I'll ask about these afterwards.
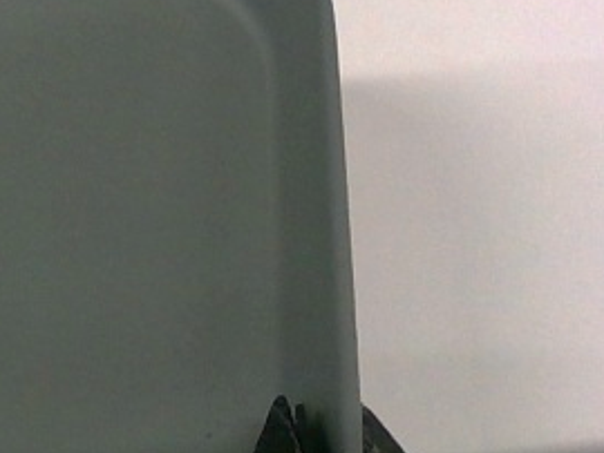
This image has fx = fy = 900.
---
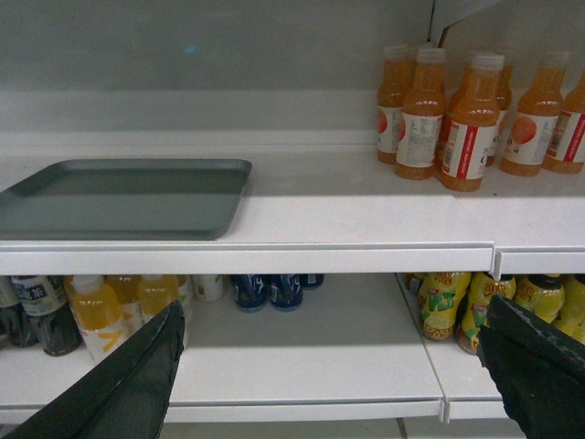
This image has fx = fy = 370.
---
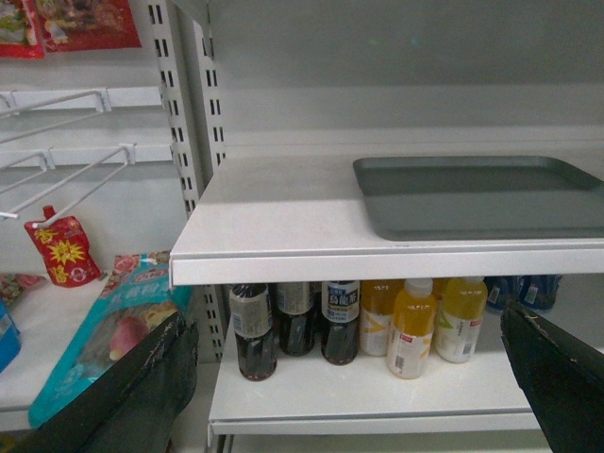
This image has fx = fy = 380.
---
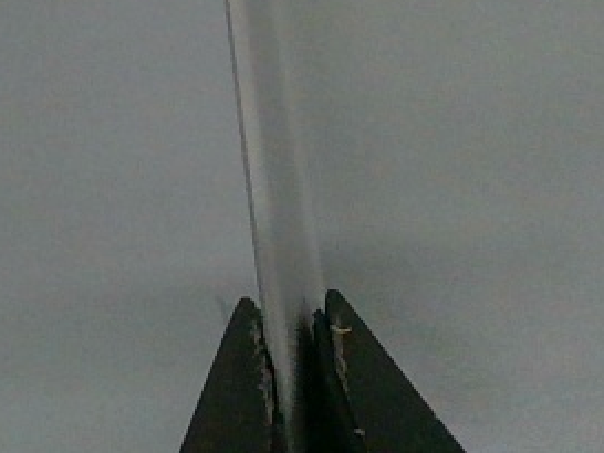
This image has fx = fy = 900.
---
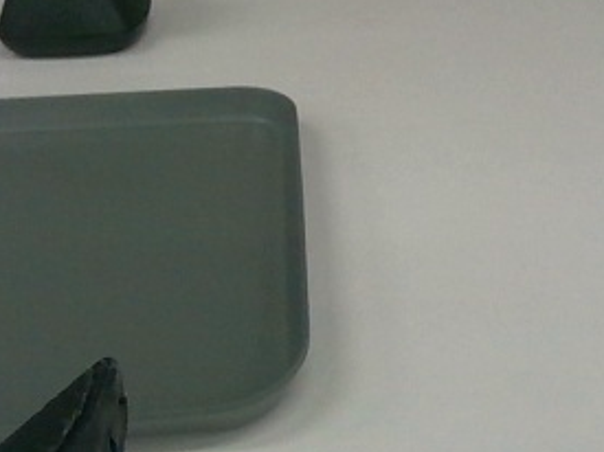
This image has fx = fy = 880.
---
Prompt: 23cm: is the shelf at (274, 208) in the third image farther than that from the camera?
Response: yes

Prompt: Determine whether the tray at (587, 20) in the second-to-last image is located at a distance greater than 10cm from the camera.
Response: yes

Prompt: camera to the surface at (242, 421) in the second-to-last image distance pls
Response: Roughly 7.8cm.

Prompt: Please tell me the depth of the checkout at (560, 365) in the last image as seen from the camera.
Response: It's roughly 33.2cm from the lens.

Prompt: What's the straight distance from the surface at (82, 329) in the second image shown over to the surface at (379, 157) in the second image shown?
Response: ~59.1cm

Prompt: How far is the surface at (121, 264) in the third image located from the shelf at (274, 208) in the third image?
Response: About 45.1cm.

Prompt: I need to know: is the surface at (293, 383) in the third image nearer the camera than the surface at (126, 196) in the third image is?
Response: yes

